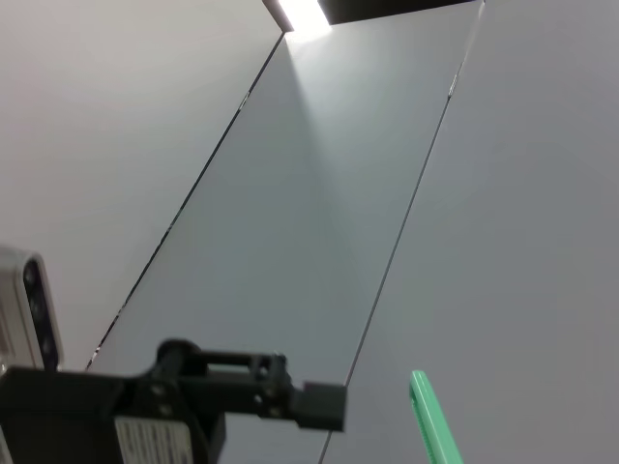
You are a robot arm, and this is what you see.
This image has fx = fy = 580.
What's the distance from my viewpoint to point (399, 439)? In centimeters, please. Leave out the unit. 58.6
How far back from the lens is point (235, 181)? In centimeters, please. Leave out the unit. 96.6
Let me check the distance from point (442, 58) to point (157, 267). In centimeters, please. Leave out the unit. 55.5
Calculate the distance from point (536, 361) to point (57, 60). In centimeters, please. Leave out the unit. 72.3
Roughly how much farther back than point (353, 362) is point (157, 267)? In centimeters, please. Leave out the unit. 25.5
